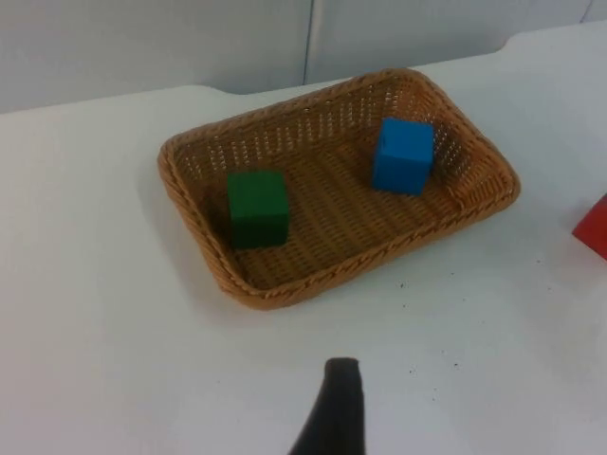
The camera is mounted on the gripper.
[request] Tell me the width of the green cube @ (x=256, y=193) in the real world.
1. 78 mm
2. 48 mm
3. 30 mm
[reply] 2.
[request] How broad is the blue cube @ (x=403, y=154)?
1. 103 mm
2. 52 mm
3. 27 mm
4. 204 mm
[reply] 2.
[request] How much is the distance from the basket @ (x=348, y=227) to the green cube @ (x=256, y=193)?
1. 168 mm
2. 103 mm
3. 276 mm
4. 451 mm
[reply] 2.
